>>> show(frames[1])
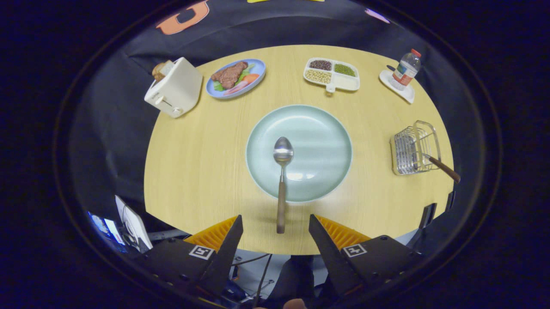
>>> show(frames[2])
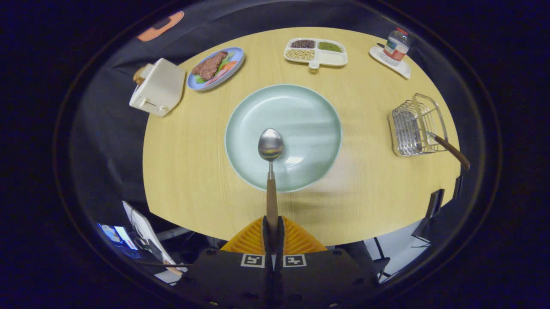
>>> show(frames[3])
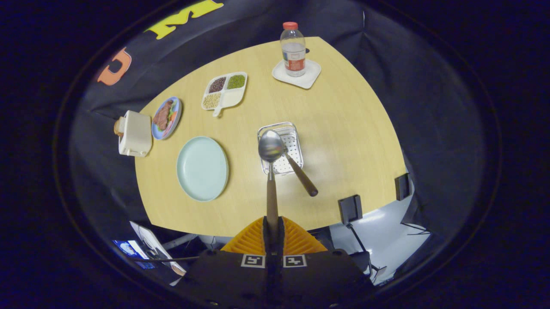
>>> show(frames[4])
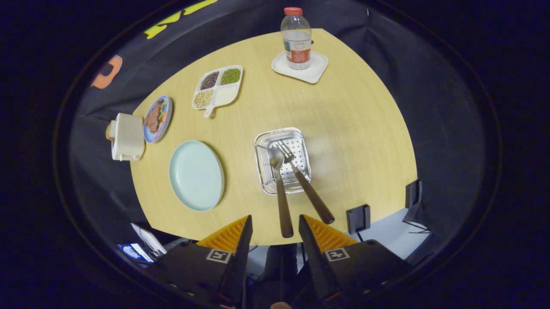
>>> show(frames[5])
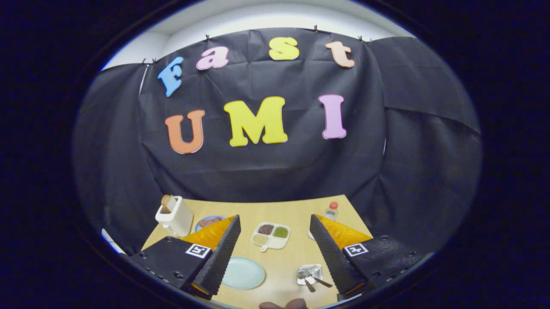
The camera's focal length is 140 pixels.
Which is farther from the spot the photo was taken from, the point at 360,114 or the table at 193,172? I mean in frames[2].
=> The table at 193,172.
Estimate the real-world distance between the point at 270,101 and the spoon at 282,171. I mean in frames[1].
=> About 20.5 cm.
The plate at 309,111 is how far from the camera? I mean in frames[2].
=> About 23.4 cm.
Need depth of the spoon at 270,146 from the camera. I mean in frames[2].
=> About 21.2 cm.
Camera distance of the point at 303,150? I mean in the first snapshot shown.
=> About 26.6 cm.
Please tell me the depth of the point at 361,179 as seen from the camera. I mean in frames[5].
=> About 86.9 cm.
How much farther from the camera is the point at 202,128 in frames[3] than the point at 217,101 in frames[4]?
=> 7.4 cm.
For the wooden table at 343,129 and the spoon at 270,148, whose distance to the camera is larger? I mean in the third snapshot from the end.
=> The wooden table.
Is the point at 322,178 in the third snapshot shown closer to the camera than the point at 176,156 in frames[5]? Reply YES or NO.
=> YES.
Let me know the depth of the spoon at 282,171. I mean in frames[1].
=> About 25.4 cm.
